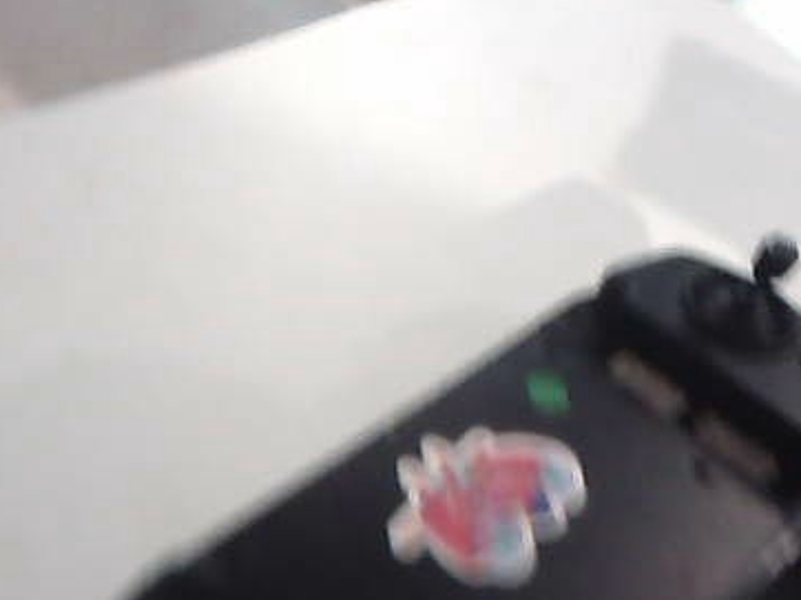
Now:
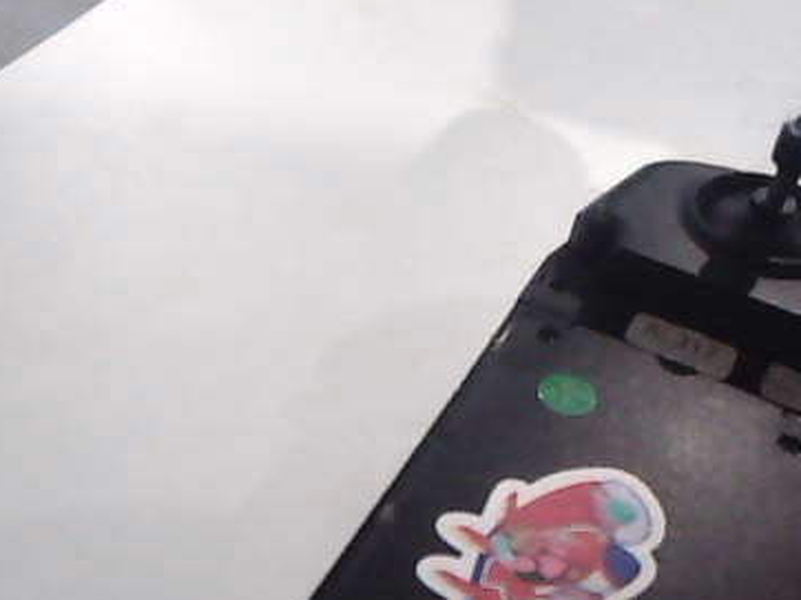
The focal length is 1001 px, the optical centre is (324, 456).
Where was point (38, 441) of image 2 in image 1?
[172, 312]
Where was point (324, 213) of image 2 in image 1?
[431, 221]
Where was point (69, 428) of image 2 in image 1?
[195, 310]
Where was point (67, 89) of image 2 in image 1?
[273, 79]
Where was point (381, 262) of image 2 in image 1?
[461, 267]
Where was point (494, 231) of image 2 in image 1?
[559, 271]
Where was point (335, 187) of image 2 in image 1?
[447, 204]
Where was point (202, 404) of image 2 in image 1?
[292, 323]
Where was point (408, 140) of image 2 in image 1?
[518, 186]
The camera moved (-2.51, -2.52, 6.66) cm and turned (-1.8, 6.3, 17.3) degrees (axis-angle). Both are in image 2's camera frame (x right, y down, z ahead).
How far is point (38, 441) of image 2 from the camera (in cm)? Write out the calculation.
Match in image 1: (172, 312)
Lens distortion: small
Corrected for the turn = (172, 312) rotated by (1.8, -6.3, -17.3) degrees = (15, 346)
Parallax in y = 346 - 441 = -95 px
Pixels from centre = 346 - 456 = -110 px
Depth = (focal length × move down - pixels from centre × move ahead) / parallax = (1001 × (-2.52) - (-110) × 6.66) / (-95) = (-2522.52 - (-732.6)) / (-95) = -1789.92 / (-95) = 18.8 cm
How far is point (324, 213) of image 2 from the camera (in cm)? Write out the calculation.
Match in image 1: (431, 221)
Lens distortion: small
Corrected for the turn = (431, 221) rotated by (1.8, -6.3, -17.3) degrees = (243, 184)
Parallax in x = 243 - 324 = -81 px
Pixels from centre = 243 - 324 = -81 px
Depth = (focal length × move right - pixels from centre × move ahead) / parallax = (1001 × (-2.51) - (-81) × 6.66) / (-81) = (-2512.51 - (-539.46)) / (-81) = -1973.05 / (-81) = 24.4 cm
